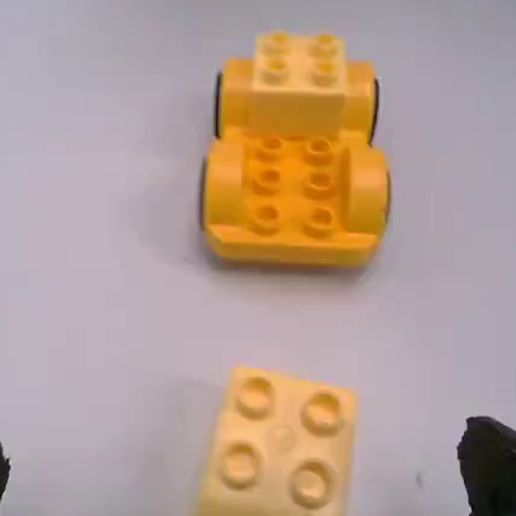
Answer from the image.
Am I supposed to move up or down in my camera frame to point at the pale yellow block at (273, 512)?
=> down
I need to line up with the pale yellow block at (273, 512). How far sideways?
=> 0.3 inches to the right
